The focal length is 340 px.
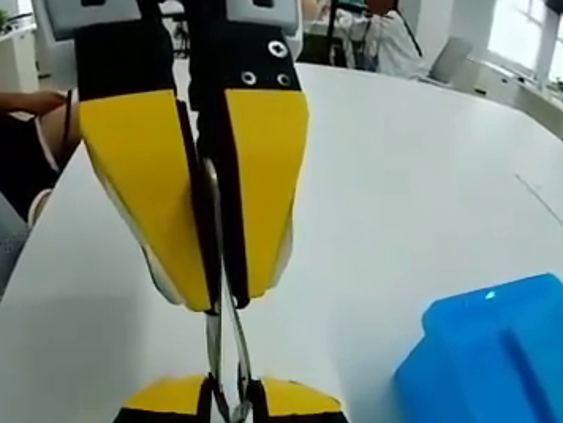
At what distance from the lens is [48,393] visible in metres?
0.11

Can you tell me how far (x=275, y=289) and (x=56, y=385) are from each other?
0.434 ft

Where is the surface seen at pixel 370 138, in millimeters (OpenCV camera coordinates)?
(111, -89, 397)

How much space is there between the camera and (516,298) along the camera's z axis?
14.9cm

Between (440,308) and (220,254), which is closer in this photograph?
(220,254)

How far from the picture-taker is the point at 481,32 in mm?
3311

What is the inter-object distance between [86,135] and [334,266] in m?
0.18

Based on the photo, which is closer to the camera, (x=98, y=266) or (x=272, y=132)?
(x=272, y=132)

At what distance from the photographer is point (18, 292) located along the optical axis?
0.15 metres

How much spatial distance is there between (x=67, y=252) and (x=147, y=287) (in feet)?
0.22

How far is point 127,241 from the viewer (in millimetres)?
203

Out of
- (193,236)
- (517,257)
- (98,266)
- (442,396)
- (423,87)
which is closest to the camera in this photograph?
(193,236)

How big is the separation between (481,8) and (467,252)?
4597 millimetres

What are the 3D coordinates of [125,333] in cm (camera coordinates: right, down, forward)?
(-7.9, 6.3, 15.0)

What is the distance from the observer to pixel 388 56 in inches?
75.41

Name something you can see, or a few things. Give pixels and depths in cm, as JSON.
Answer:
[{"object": "blue container", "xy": [446, 395], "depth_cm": 10.9}]

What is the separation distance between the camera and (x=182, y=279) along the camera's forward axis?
0.07 metres

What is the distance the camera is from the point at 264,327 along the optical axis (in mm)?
170
